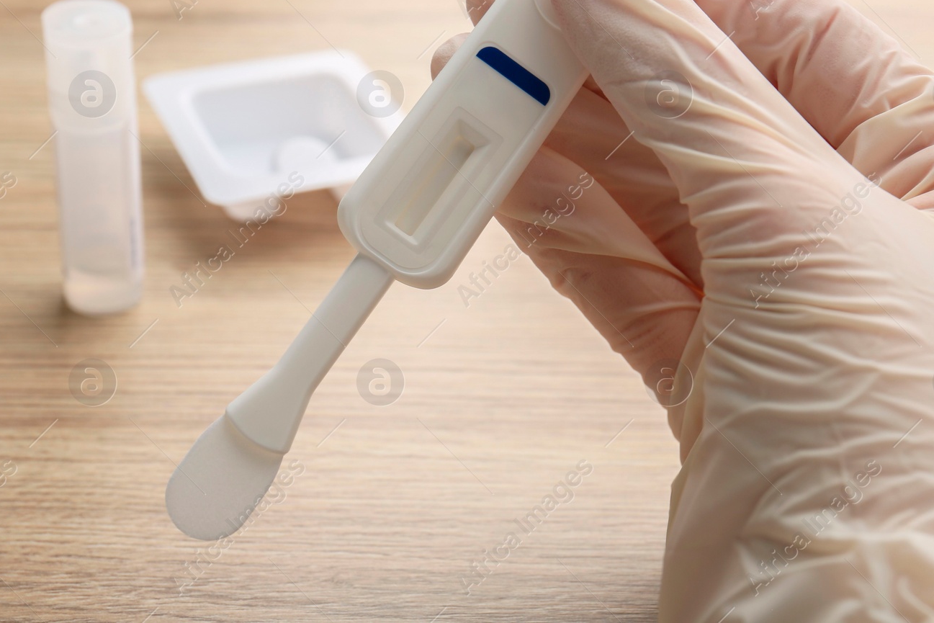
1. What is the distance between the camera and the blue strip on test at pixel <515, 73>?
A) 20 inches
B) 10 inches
B)
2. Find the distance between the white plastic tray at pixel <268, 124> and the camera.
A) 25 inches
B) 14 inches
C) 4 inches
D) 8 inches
B)
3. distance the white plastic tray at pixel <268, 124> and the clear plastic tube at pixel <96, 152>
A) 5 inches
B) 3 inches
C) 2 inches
B)
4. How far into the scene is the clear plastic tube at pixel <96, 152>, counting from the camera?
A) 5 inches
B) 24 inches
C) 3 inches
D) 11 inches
D)
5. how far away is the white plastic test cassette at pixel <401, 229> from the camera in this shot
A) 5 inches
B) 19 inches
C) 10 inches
C)
